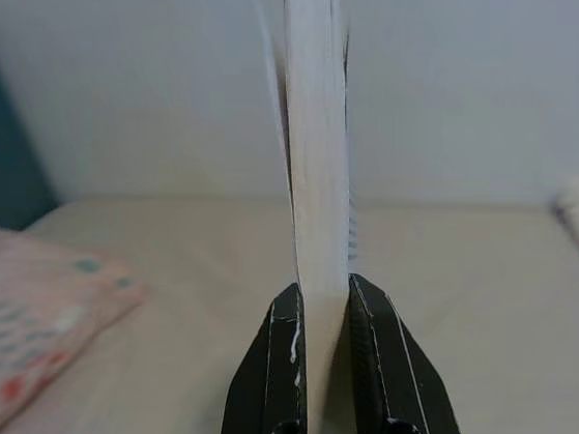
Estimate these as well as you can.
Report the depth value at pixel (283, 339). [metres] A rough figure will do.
~0.08 metres
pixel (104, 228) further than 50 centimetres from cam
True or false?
true
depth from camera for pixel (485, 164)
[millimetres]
~863 millimetres
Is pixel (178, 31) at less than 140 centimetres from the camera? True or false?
true
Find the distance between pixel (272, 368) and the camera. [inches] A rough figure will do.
~3 inches
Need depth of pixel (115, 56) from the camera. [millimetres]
~851 millimetres
